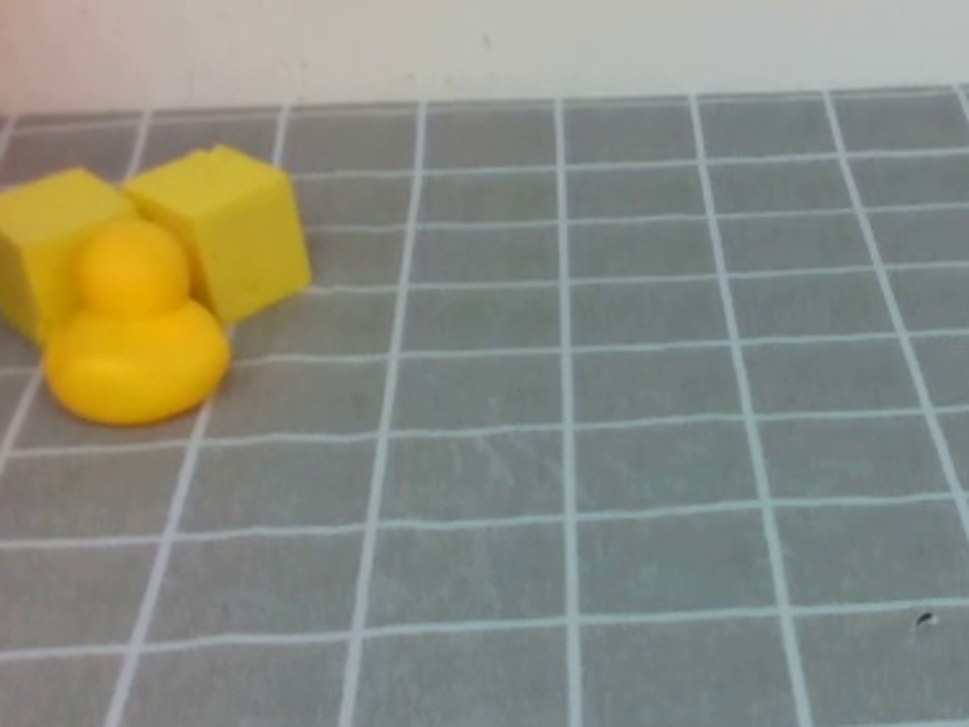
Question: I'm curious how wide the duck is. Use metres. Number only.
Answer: 0.043

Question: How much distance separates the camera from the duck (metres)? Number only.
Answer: 0.423

